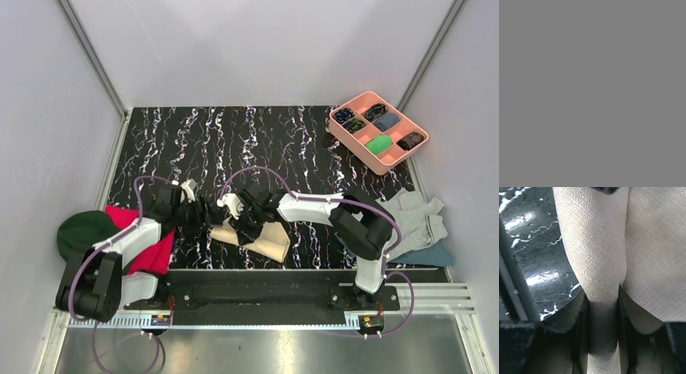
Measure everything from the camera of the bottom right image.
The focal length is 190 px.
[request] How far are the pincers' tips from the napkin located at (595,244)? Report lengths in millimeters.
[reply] 53 millimeters.
